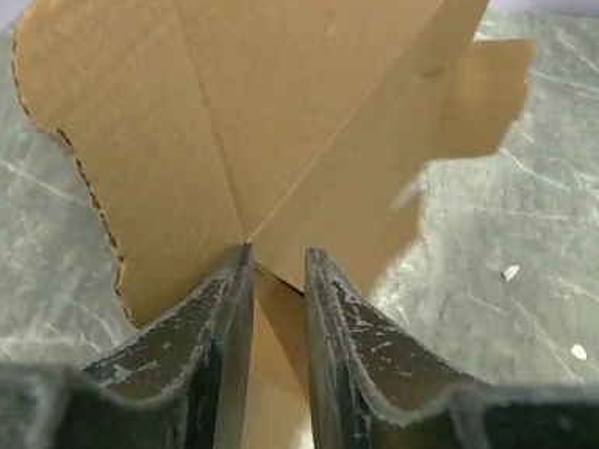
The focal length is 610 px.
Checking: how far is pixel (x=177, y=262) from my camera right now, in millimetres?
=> Maybe 132 mm.
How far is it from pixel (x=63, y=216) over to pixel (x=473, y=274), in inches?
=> Straight line: 13.0 in.
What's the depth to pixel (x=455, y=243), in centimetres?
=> Estimated at 47.4 cm.
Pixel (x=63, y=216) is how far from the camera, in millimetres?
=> Somewhere near 506 mm.
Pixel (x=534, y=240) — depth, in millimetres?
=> It's 473 mm away.
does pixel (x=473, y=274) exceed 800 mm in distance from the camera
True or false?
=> False
